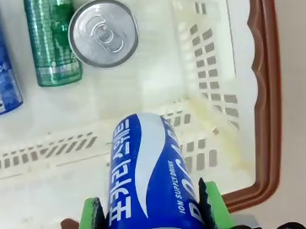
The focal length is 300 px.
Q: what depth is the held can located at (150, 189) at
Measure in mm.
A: 130
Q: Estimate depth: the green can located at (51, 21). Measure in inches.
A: 11.0
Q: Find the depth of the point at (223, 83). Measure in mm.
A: 249
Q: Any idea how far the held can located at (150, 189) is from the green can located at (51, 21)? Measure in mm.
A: 218
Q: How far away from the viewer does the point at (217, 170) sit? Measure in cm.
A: 24.2
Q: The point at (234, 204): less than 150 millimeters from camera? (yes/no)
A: No.
